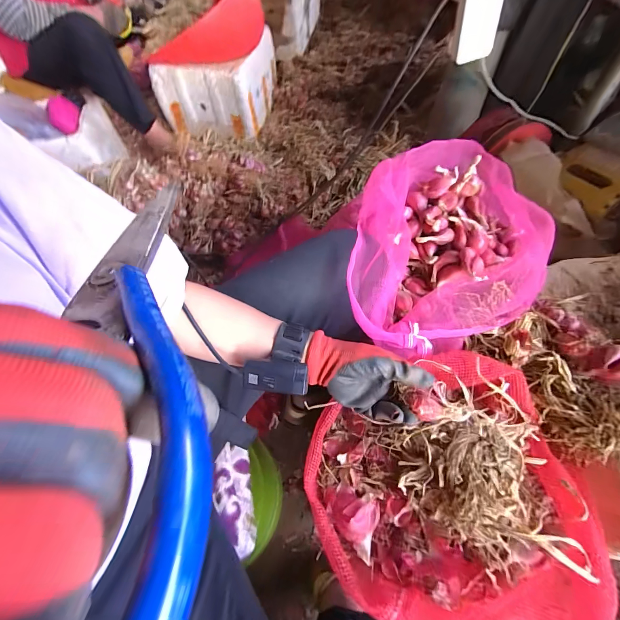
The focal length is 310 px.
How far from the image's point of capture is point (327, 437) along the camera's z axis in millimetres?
436

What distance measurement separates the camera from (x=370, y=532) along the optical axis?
1.245ft

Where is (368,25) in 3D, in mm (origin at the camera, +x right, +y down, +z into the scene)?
(340, -1646, 1771)

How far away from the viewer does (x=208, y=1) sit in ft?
3.805

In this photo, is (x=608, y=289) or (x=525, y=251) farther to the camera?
(x=608, y=289)

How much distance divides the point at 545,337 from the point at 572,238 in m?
0.605

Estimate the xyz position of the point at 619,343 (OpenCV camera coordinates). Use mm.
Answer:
(395, 43, 390)

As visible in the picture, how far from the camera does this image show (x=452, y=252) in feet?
1.596

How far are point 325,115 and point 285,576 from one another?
5.584 feet

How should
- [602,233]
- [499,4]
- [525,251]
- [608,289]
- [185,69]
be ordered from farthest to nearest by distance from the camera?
[185,69] → [602,233] → [499,4] → [608,289] → [525,251]

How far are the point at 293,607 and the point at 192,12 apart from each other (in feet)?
6.216

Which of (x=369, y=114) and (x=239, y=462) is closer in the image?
(x=239, y=462)

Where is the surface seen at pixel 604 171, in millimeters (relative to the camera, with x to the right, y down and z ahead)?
(817, -385, 851)

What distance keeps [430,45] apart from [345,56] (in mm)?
433

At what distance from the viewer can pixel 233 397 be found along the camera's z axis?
41.4 cm

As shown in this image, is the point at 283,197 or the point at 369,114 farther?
the point at 369,114

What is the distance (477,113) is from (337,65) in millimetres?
990

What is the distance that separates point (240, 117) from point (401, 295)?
1216mm

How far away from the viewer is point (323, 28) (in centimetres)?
179.1

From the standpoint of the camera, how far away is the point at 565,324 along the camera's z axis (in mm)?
443

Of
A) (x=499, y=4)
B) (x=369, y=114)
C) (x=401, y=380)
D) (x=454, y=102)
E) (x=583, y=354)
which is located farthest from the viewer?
(x=369, y=114)

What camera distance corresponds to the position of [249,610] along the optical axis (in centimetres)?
31.1

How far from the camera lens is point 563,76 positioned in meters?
0.957
